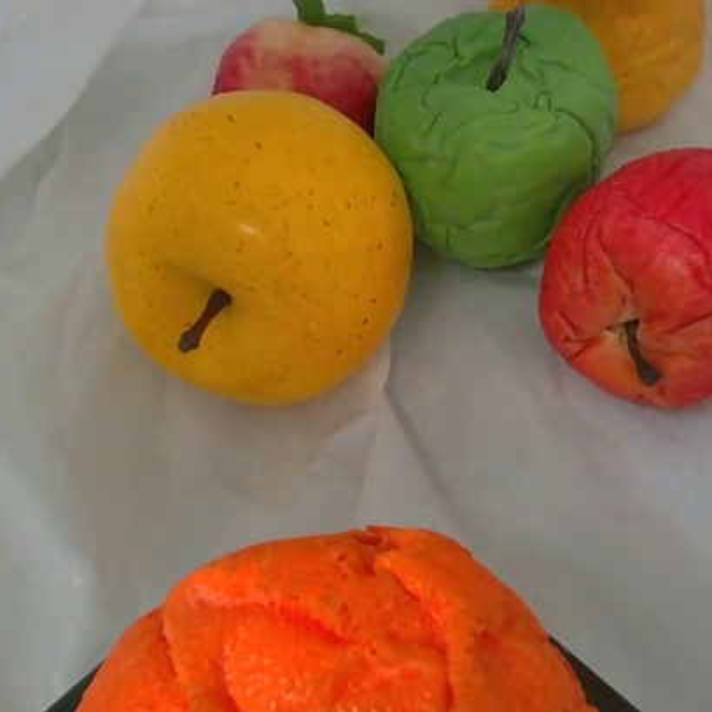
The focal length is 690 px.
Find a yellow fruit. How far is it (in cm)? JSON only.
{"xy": [259, 245], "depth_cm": 15.5}
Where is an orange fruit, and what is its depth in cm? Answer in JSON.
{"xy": [347, 702], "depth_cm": 6.6}
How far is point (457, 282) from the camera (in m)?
0.215
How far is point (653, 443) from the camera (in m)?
0.180
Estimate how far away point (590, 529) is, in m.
0.172
